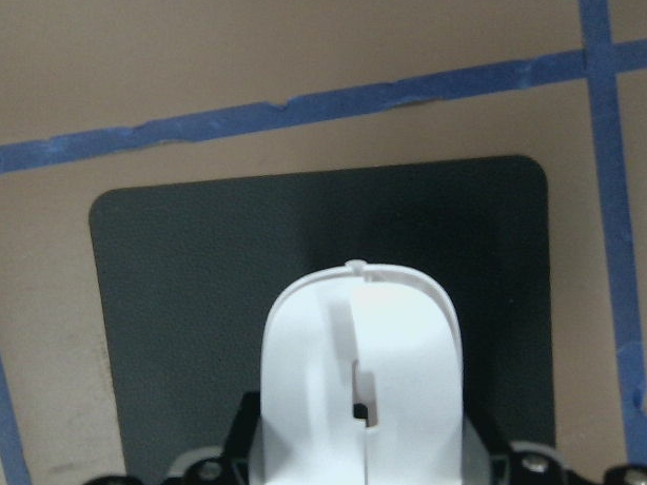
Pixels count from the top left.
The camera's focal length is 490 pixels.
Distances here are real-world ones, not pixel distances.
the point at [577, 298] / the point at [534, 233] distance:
3.0 cm
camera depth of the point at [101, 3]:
17.0 cm
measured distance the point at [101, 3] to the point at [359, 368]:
15.1 cm
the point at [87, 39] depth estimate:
17.2 cm
